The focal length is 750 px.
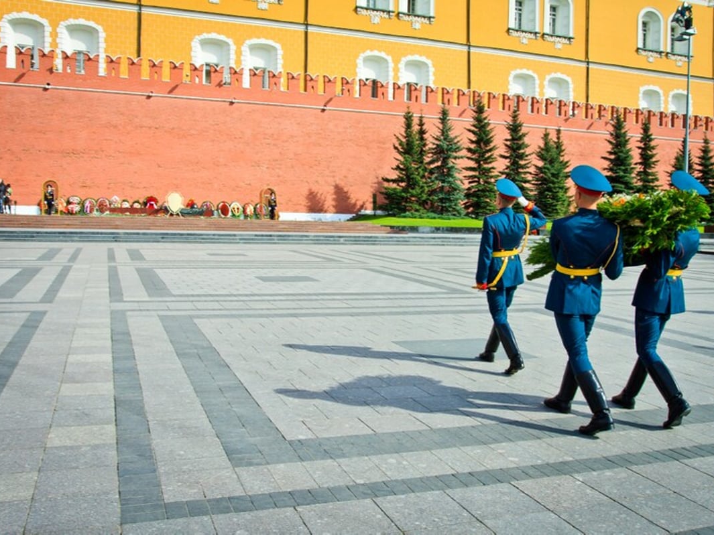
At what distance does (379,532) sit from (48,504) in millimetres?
1442

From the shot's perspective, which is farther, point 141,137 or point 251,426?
point 141,137

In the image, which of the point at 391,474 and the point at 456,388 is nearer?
the point at 391,474

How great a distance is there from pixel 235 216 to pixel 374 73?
1215cm

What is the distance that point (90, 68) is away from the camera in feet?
92.9

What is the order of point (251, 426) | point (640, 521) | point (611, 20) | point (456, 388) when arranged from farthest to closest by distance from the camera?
point (611, 20), point (456, 388), point (251, 426), point (640, 521)

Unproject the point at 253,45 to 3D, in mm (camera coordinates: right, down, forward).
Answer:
(-4828, -10345, 34735)

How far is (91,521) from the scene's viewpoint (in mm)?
3091

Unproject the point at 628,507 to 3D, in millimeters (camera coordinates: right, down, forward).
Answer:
(1241, 1097, 3399)

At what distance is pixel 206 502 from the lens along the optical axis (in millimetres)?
3327

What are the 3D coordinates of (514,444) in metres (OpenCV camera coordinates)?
(0.90, 1.01, 4.26)

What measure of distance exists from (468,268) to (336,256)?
3666 millimetres

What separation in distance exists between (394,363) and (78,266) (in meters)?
9.22

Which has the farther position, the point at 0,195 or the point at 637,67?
the point at 637,67

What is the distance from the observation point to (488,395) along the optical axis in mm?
5312

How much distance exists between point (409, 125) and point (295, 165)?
5381mm

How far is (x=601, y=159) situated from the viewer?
3767 centimetres

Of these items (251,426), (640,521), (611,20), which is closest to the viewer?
(640,521)

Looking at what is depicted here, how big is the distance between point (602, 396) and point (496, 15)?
126 ft

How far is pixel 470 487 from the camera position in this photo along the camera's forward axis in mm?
3591

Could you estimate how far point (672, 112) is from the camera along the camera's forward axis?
131ft

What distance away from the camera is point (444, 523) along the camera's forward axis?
10.4 feet

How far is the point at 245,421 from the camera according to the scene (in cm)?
452
